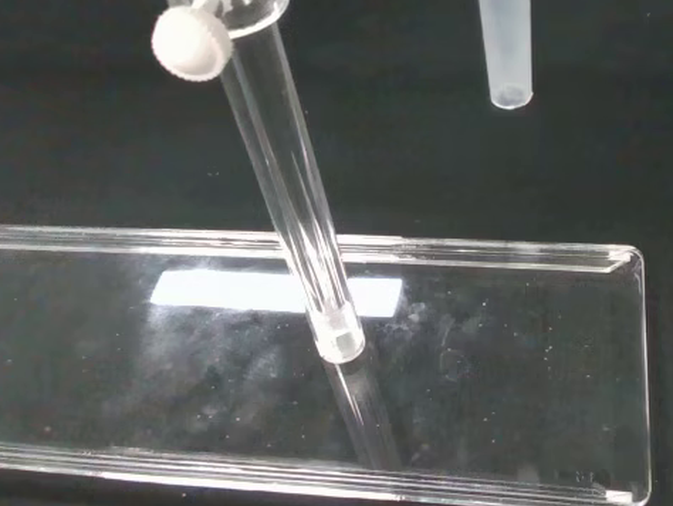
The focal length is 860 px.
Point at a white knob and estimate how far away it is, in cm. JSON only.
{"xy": [189, 41], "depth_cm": 15.7}
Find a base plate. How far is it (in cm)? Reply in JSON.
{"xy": [148, 356], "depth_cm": 29.5}
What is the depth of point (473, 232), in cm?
32.1
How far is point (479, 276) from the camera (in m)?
0.305
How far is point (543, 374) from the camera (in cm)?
27.6
